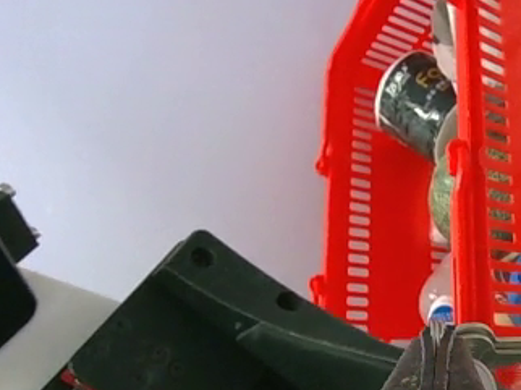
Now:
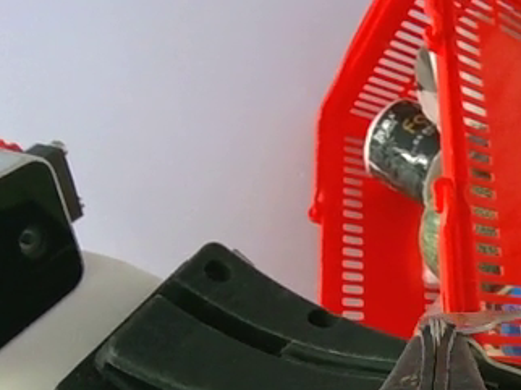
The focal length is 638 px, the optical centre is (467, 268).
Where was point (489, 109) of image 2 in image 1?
[507, 67]
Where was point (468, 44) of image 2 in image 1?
out of view
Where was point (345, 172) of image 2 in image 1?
[354, 124]
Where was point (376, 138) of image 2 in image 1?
[387, 91]
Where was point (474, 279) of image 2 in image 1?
[486, 245]
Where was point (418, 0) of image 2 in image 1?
out of view
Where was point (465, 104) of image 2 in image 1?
[483, 61]
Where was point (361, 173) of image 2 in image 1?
[371, 127]
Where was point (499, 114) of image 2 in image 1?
[517, 72]
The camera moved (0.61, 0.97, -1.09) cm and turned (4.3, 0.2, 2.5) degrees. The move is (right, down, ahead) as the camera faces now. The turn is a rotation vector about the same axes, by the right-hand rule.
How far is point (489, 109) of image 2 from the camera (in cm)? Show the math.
Same point in image 1: (507, 67)
Lens distortion: small
Corrected for the turn = (507, 67) rotated by (-4.3, -0.2, -2.5) degrees = (496, 117)
Shift in y = 117 - 109 = 8 px, too small to triangulate
Depth by eye ~ 52.5 cm
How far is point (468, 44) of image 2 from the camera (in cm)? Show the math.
Same point in image 1: out of view, so can't triangulate
Depth by eye ~ 54.1 cm
